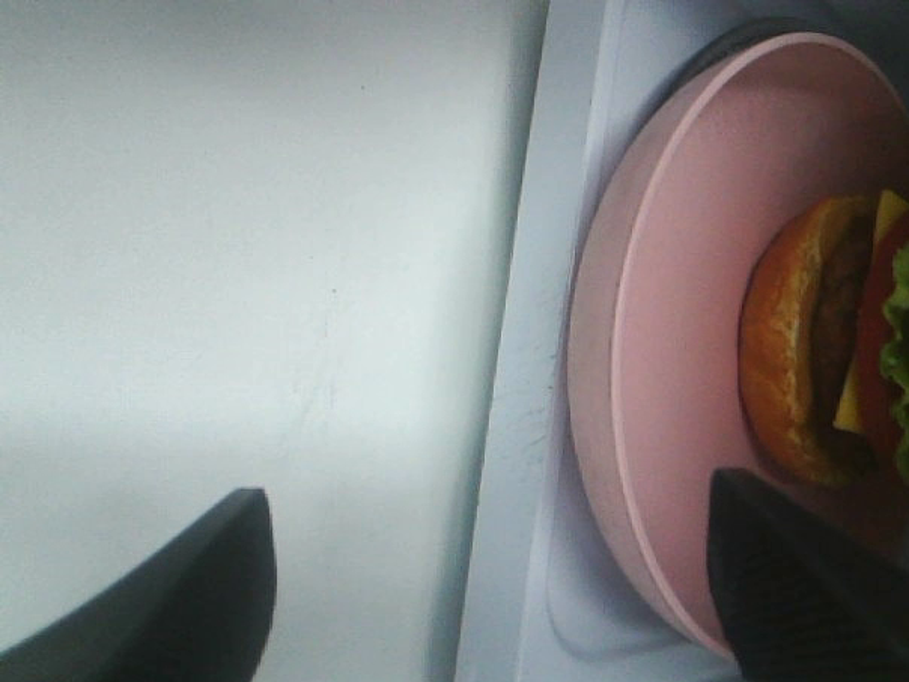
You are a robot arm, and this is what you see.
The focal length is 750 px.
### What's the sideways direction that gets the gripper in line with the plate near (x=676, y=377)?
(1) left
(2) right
(2) right

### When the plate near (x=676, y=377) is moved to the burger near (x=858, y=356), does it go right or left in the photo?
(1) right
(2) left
(1) right

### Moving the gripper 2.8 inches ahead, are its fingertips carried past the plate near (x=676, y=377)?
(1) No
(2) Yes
(1) No

